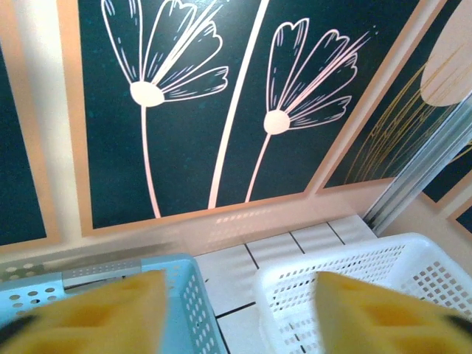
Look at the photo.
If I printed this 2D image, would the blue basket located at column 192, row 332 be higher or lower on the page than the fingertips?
lower

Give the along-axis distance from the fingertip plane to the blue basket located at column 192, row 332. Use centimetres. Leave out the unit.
16.6

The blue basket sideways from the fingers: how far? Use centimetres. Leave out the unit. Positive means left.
+5.4

